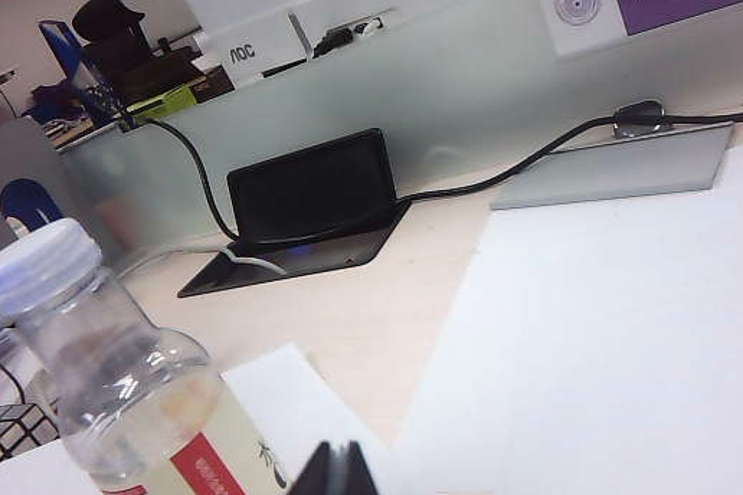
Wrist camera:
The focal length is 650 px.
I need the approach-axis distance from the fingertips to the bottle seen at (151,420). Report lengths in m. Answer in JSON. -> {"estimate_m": 0.108}
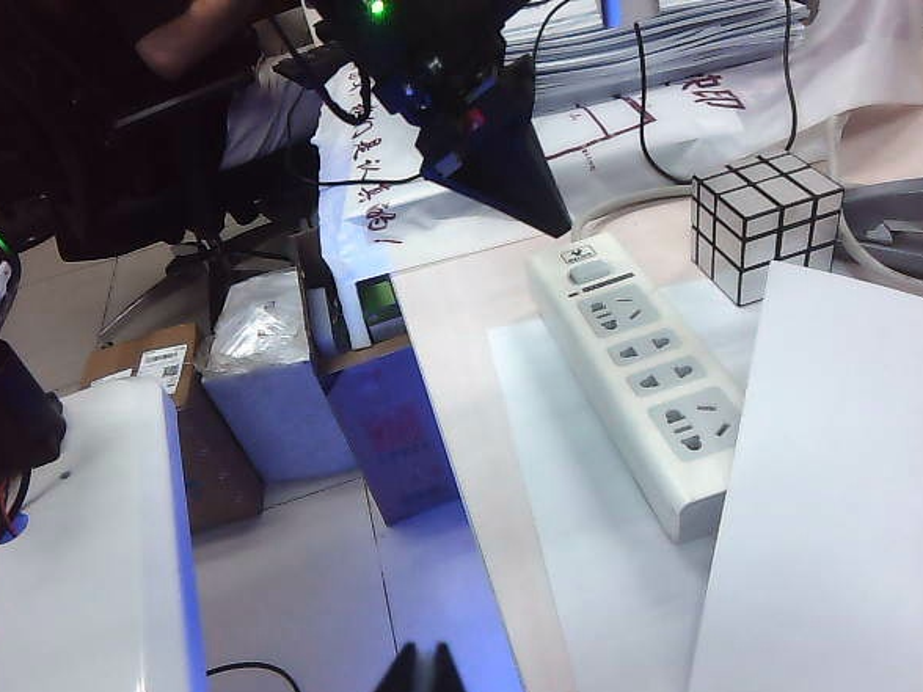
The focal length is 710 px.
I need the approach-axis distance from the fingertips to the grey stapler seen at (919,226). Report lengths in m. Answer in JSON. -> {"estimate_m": 0.312}
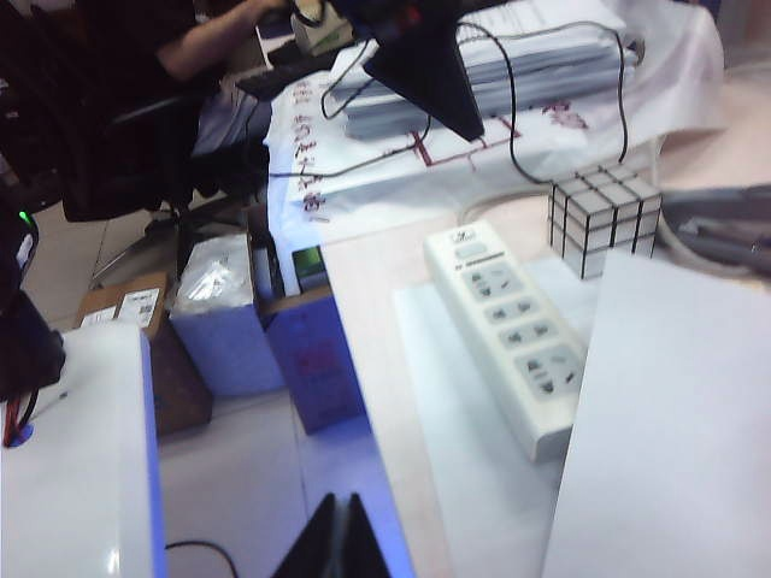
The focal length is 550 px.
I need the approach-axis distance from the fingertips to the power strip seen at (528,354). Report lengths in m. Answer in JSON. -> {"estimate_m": 0.191}
